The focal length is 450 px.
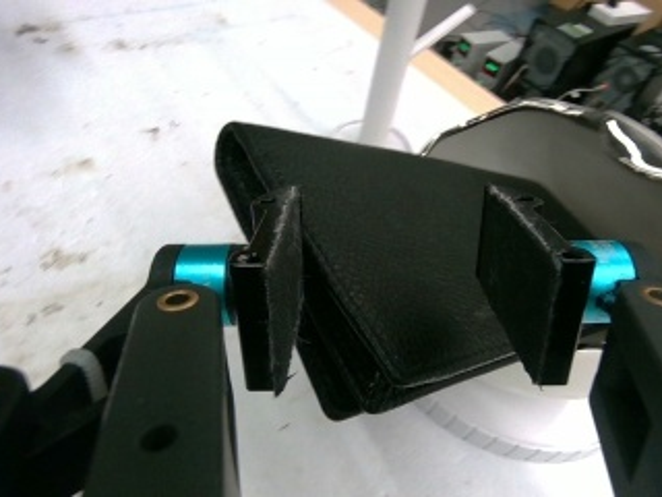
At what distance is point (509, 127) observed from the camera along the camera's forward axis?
8.33 inches

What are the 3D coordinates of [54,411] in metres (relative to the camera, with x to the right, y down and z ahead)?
(-0.040, 0.024, 0.067)

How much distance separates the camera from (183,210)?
10.83 inches

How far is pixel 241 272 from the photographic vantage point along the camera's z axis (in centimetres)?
8.1

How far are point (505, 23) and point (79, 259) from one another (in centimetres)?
194.2

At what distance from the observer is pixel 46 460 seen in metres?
0.06

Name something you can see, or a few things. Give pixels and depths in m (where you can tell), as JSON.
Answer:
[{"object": "thin upright pole", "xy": [389, 71], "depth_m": 0.268}, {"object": "black leather wallet", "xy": [396, 249]}]

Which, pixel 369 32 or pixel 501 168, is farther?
pixel 369 32

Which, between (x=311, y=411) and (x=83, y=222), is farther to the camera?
(x=83, y=222)

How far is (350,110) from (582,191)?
0.692 ft

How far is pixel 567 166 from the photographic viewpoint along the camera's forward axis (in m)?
0.20

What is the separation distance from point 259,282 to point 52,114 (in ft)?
1.02

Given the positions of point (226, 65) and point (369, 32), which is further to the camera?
point (369, 32)

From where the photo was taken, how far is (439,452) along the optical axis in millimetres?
201

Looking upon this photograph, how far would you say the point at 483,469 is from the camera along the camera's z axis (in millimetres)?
199

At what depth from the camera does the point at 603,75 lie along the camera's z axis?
4.492 ft

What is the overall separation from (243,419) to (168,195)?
0.15m

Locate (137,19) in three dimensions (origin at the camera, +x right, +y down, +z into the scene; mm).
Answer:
(-174, -207, 414)
